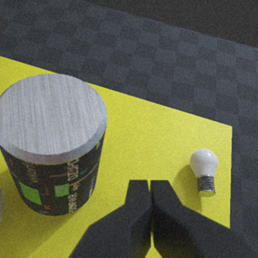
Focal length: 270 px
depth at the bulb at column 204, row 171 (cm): 26.7
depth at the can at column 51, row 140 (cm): 16.2
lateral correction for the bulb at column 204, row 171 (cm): 6.5 to the right
